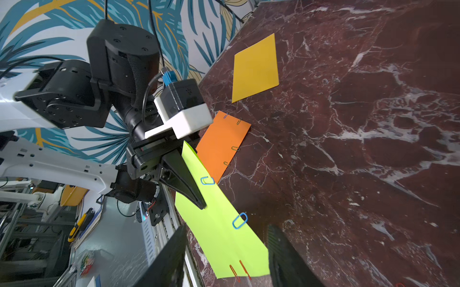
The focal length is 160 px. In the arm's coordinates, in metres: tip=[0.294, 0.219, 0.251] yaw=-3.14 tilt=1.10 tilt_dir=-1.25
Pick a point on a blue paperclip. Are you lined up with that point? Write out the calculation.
Blue paperclip: pixel (233, 225)
Going straight down, the gripper lands at: (301, 242)
Gap right in the image ≈ -0.038 m
Gap up in the image ≈ 0.012 m
Image right, in the arm's axes = (cos(yaw), sin(yaw)) = (cos(-3.14), sin(-3.14)) = (-1.000, -0.002)
Image up, in the arm's axes = (-sin(yaw), cos(yaw)) = (0.002, -1.000)
Move = gap right × image right + gap up × image up = -0.038 × (-1.000, -0.002) + 0.012 × (0.002, -1.000) = (0.038, -0.012) m
Goal = tip + move = (0.294, 0.219) + (0.038, -0.012) = (0.332, 0.207) m
Distance to move = √(0.038² + (-0.012)²) = 0.040 m
Lined up (within 0.02 m)? 0.040 ≥ 0.02, so no
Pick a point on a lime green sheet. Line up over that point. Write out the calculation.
Lime green sheet: pixel (229, 245)
Going straight down, the gripper lands at: (301, 242)
Gap right in the image ≈ -0.062 m
Gap up in the image ≈ -0.006 m
Image right, in the arm's axes = (cos(yaw), sin(yaw)) = (cos(-3.14), sin(-3.14)) = (-1.000, -0.002)
Image up, in the arm's axes = (-sin(yaw), cos(yaw)) = (0.002, -1.000)
Move = gap right × image right + gap up × image up = -0.062 × (-1.000, -0.002) + (-0.006) × (0.002, -1.000) = (0.062, 0.006) m
Goal = tip + move = (0.294, 0.219) + (0.062, 0.006) = (0.356, 0.225) m
Distance to move = √(0.062² + 0.006²) = 0.062 m
Lined up before the move (within 0.02 m)? 0.062 ≥ 0.02, so no
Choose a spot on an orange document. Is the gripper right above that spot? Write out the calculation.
Orange document: pixel (218, 147)
Going straight down, the gripper lands at: (301, 242)
Gap right in the image ≈ -0.180 m
Gap up in the image ≈ 0.220 m
Image right, in the arm's axes = (cos(yaw), sin(yaw)) = (cos(-3.14), sin(-3.14)) = (-1.000, -0.002)
Image up, in the arm's axes = (-sin(yaw), cos(yaw)) = (0.002, -1.000)
Move = gap right × image right + gap up × image up = -0.180 × (-1.000, -0.002) + 0.220 × (0.002, -1.000) = (0.180, -0.220) m
Goal = tip + move = (0.294, 0.219) + (0.180, -0.220) = (0.474, -0.001) m
Distance to move = √(0.180² + (-0.220)²) = 0.284 m
Lined up (within 0.02 m)? 0.284 ≥ 0.02, so no
